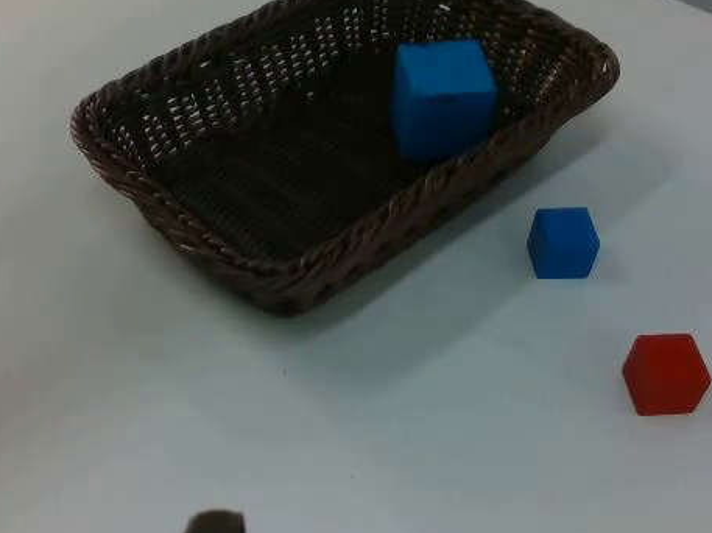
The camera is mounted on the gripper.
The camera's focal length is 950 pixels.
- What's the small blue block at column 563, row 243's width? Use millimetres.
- The true width of the small blue block at column 563, row 243 is 39 mm.
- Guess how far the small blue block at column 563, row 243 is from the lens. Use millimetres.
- The distance from the camera to the small blue block at column 563, row 243 is 522 mm.
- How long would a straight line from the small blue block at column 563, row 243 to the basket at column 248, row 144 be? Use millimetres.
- Between the small blue block at column 563, row 243 and the basket at column 248, row 144, the distance is 206 mm.
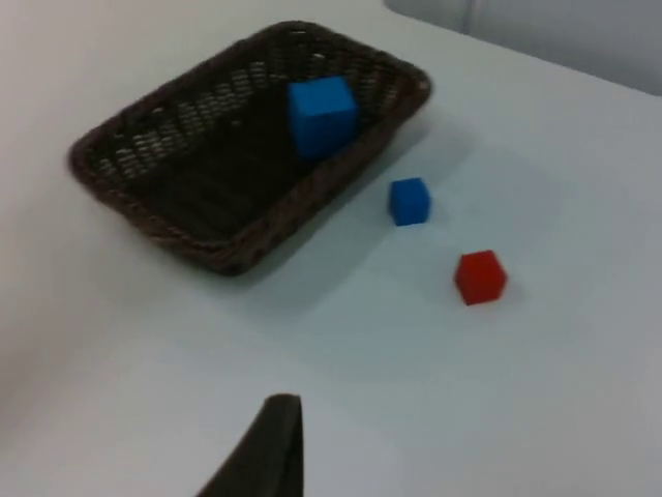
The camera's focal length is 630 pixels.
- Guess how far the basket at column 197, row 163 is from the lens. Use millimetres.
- The distance from the camera to the basket at column 197, row 163 is 589 mm.
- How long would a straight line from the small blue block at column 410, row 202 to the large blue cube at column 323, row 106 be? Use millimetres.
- Between the small blue block at column 410, row 202 and the large blue cube at column 323, row 106, the distance is 116 mm.
